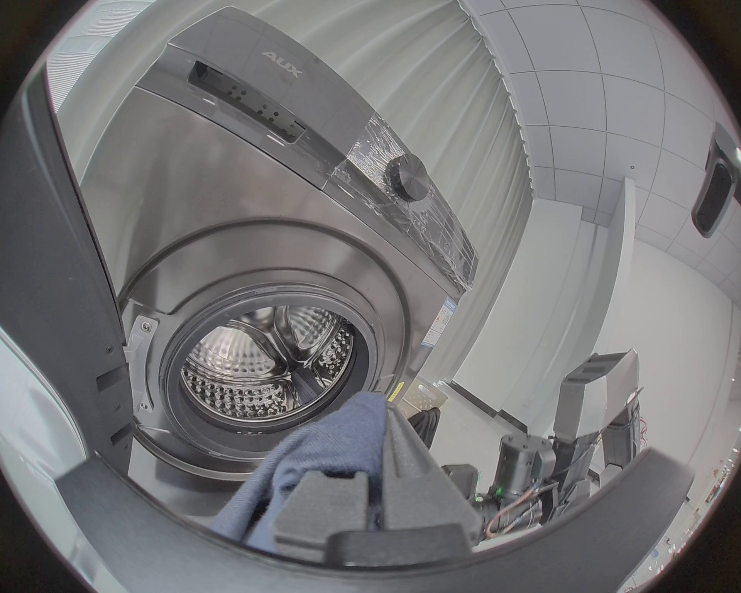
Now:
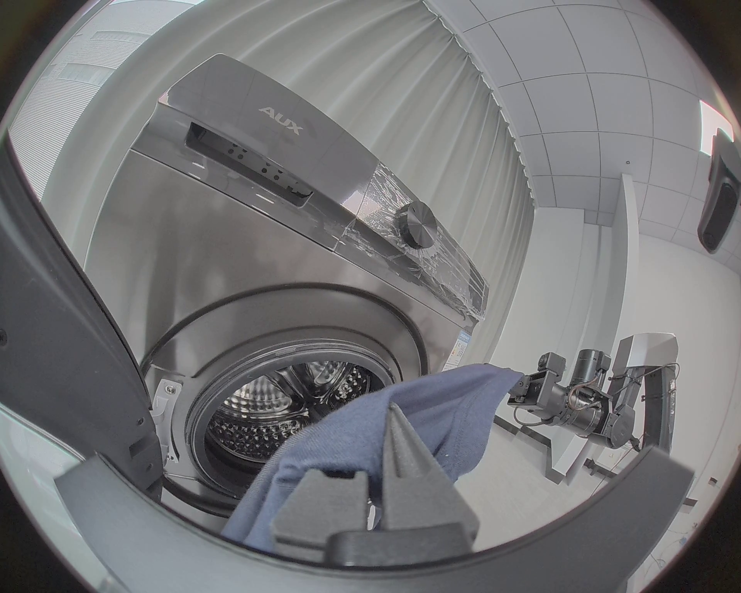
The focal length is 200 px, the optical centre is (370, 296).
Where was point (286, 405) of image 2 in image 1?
[269, 369]
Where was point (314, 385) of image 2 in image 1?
[298, 350]
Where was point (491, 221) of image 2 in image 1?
[487, 204]
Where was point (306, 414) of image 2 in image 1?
[289, 378]
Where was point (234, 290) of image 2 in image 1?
[219, 220]
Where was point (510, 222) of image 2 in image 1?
[507, 209]
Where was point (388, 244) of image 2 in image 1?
[377, 191]
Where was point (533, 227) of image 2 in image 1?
[529, 217]
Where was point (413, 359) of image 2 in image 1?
[397, 318]
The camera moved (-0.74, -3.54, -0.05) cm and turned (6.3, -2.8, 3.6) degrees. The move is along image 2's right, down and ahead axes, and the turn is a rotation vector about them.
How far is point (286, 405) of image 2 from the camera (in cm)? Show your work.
Same point in image 1: (269, 369)
Lens distortion: too large to triangulate
Depth by eye: about 52.9 cm
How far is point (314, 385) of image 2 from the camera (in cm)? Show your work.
Same point in image 1: (298, 350)
Lens distortion: small
Without the rotation = (298, 350) rotated by (-6.3, 2.8, -3.6) degrees = (311, 378)
Parallax in y = 378 - 385 = -7 px, too small to triangulate
Depth by eye: about 57.1 cm
